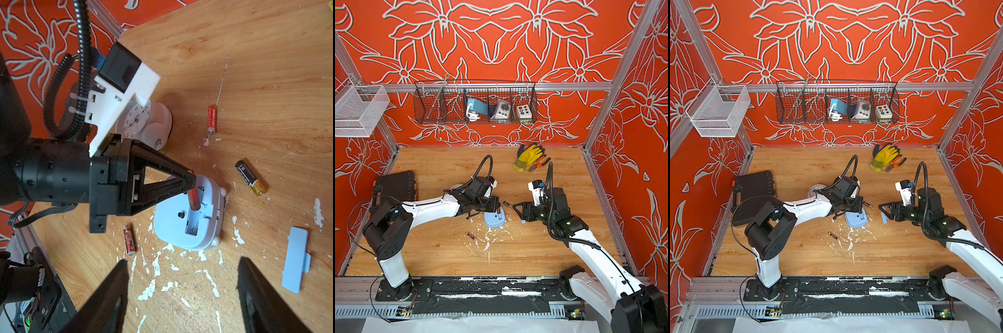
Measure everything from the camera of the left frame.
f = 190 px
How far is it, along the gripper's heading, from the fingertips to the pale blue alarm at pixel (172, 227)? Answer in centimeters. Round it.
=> around 12 cm
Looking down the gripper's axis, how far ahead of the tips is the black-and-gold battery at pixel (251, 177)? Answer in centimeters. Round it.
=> around 14 cm
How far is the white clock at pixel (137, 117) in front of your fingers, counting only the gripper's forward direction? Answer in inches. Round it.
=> around 12 in
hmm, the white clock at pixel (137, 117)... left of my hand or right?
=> left
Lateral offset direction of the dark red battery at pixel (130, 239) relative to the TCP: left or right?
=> left
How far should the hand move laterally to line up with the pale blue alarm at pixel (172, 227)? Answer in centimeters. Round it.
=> left by 2 cm
